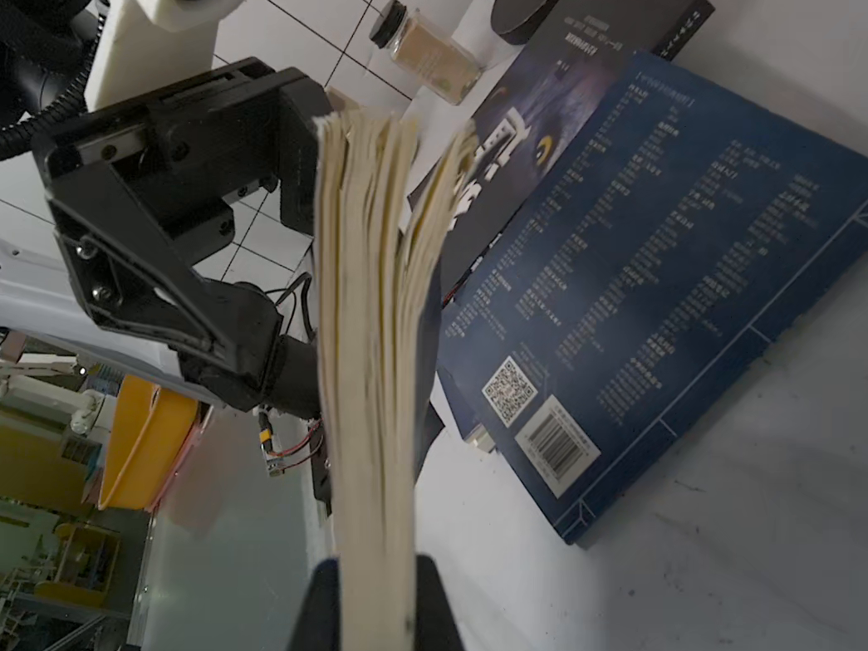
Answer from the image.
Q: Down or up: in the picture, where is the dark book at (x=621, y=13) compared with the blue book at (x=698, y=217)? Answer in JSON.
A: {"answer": "up"}
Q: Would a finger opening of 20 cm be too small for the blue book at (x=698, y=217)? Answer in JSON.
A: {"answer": false}
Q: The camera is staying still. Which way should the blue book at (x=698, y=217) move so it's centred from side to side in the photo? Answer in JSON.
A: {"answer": "left"}
